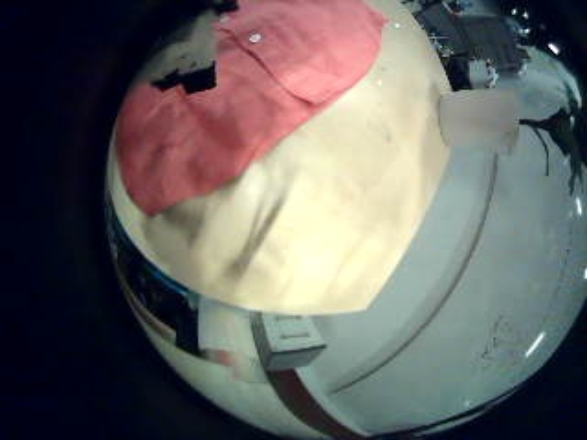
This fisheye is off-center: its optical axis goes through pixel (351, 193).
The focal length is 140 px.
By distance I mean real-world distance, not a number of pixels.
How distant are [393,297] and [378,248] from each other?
63.7cm

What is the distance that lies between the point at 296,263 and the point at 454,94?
50.9cm

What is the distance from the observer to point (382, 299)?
67.7 cm

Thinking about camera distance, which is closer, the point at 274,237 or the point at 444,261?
the point at 274,237

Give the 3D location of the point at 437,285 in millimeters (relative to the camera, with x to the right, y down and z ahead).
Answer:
(442, 472, 554)

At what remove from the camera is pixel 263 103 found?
0.104m

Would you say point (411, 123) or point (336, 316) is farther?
point (336, 316)

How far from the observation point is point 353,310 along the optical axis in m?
0.291

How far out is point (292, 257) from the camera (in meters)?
0.167

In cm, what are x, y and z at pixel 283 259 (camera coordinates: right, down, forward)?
(-9.1, 8.7, 16.0)

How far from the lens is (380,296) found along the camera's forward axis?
2.278 feet

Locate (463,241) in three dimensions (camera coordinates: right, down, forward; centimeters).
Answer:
(58.5, 24.9, 57.6)

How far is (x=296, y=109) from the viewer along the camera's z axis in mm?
124

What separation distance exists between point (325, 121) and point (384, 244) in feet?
0.833

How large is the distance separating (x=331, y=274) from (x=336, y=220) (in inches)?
3.97

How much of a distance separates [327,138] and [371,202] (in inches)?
4.86

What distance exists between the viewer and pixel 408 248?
2.444 ft

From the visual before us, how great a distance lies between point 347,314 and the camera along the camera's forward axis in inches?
28.94

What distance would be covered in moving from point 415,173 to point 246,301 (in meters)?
0.392

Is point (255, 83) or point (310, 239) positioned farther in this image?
point (310, 239)

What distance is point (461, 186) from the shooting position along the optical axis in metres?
0.697

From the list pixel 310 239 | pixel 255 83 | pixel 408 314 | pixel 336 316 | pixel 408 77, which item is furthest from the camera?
pixel 336 316

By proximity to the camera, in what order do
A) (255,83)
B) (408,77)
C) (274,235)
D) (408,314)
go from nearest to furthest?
(255,83) → (274,235) → (408,77) → (408,314)
